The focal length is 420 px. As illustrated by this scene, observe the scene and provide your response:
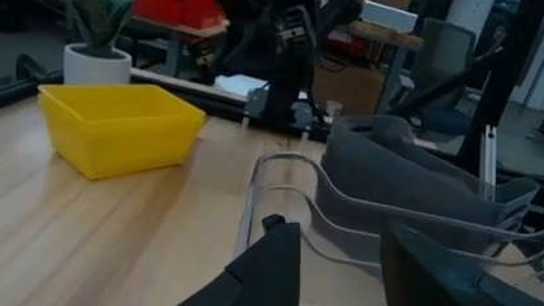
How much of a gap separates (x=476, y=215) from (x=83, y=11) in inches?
24.16

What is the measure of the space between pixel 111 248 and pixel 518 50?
0.683 metres

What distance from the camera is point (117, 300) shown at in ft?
1.114

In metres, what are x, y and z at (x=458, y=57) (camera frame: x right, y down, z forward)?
(1.373, -0.700, 3.007)

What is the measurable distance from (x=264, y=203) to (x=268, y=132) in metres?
0.280

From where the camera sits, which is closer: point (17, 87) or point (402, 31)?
point (17, 87)

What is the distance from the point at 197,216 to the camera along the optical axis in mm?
480

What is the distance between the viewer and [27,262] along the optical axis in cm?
35.5

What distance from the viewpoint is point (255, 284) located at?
0.226 feet

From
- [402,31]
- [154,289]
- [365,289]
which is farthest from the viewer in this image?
[402,31]

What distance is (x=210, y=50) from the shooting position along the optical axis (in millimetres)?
626

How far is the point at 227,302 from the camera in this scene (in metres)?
0.063

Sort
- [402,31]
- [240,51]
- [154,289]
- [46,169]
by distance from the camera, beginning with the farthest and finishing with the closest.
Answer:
[402,31] > [240,51] > [46,169] > [154,289]

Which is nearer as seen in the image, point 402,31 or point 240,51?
point 240,51

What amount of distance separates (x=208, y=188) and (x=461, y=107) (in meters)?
2.840

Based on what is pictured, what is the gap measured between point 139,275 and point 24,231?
11.2 centimetres

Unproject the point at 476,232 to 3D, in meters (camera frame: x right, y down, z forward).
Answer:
(0.179, 0.069, 0.350)

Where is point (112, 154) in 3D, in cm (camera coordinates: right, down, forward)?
(-18.0, 0.2, 49.4)

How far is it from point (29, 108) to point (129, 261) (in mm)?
375

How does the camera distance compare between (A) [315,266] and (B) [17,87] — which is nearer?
(A) [315,266]

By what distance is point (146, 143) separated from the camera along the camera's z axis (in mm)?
522

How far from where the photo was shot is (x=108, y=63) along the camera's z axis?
686 millimetres

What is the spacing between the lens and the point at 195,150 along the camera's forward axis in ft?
2.122
